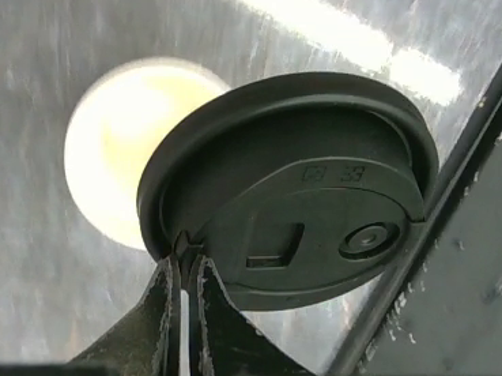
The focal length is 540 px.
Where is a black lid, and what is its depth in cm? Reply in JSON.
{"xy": [298, 177], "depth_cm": 12.9}
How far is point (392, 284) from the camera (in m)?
0.39
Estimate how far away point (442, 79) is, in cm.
34.9
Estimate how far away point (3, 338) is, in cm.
36.8
